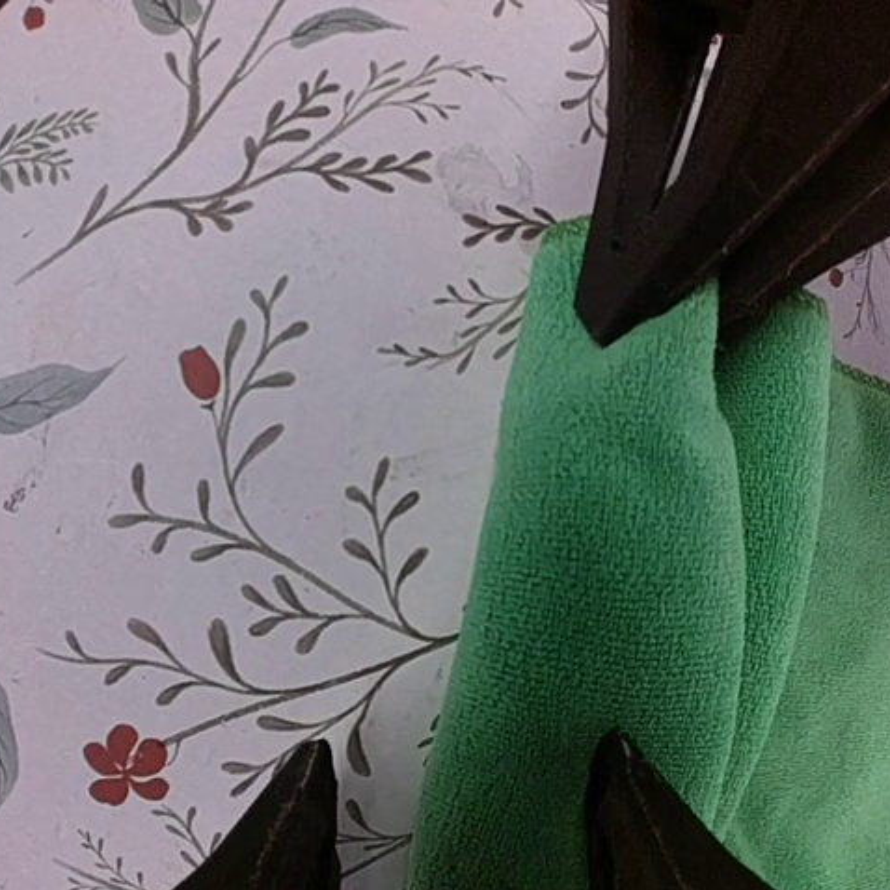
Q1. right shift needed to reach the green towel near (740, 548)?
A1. yes

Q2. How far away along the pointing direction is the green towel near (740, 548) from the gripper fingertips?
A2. 1.6 cm

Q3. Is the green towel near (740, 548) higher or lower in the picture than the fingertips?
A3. higher

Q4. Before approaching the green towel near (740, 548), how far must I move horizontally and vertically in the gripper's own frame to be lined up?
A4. right by 4.4 cm, up by 3.2 cm

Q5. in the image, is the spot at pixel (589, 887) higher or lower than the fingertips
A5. lower

